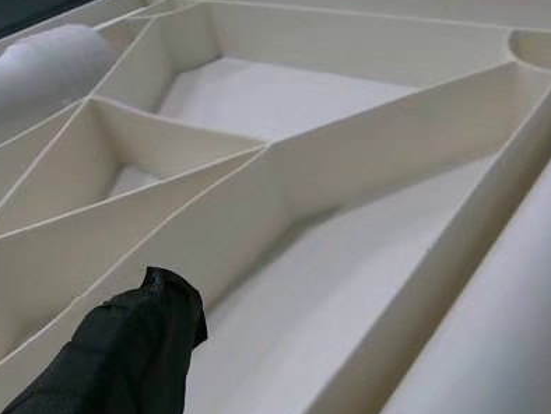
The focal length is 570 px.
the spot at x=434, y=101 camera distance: 8 inches
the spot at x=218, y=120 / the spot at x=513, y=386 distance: 8 inches
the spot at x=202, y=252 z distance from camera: 7 inches
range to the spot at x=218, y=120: 11 inches
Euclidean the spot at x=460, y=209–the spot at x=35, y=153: 7 inches
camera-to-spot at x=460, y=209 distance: 6 inches
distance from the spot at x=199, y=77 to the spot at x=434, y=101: 6 inches
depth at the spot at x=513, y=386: 4 inches
